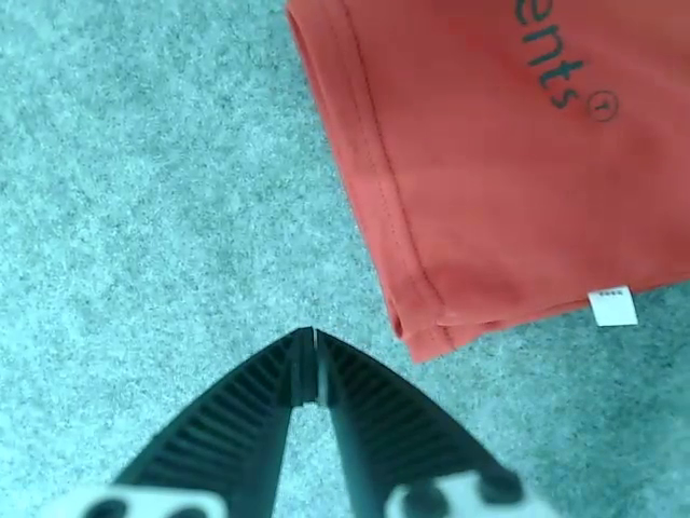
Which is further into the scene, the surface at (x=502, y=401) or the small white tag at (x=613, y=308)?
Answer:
the surface at (x=502, y=401)
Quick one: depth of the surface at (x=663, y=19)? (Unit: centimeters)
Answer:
16.8 cm
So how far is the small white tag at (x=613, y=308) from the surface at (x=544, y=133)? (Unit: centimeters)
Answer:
7.3 cm
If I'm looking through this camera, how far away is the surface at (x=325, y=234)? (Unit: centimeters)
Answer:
20.3 cm
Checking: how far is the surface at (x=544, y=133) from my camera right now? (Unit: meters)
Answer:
0.181 m
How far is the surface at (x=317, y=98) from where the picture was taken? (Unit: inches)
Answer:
7.3 in
